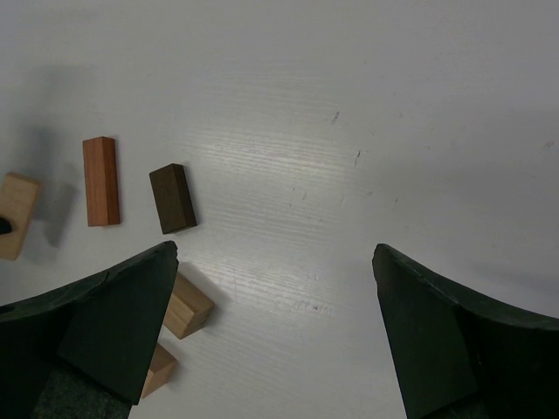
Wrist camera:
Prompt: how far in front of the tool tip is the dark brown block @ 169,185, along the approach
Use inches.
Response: Approximately 5.1 inches.

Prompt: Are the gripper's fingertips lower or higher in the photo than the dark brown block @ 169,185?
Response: The gripper's fingertips are lower in the photo.

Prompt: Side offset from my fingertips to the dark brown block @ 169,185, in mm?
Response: About 101 millimetres left.

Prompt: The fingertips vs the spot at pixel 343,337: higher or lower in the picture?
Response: The fingertips are higher in the picture.

